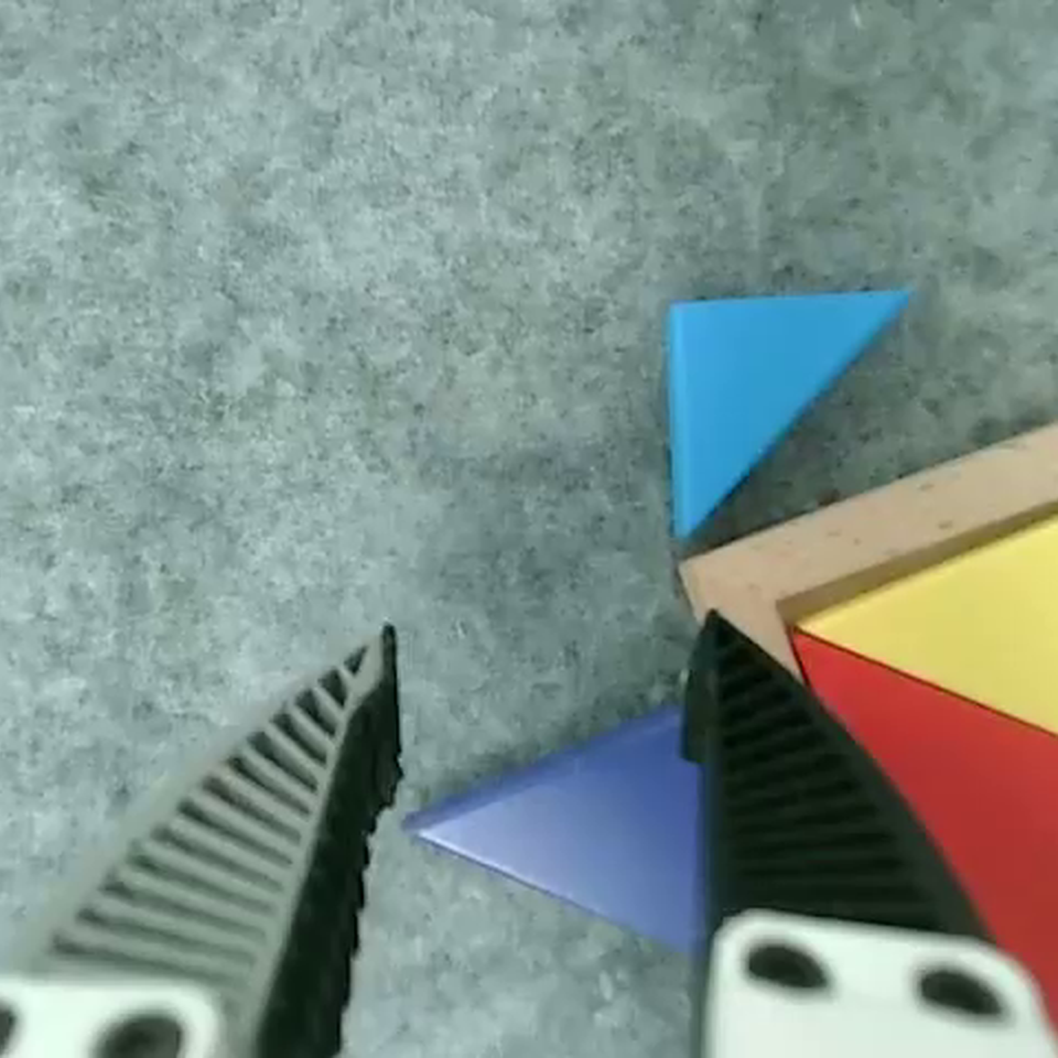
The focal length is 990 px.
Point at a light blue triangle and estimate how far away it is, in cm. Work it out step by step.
Position in the image: (750, 358)
Opposite edges: (677, 305), (796, 417)
Size in pixels = √((796 - 677)² + (417 - 305)²) = 163 px
Physical size ≈ 2.4 cm
Distance = focal length × physical size / size in pixels = 990 × 2.4 / 163 = 14.6 cm
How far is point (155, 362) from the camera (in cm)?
16.5
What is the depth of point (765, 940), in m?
0.077
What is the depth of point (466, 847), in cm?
14.8
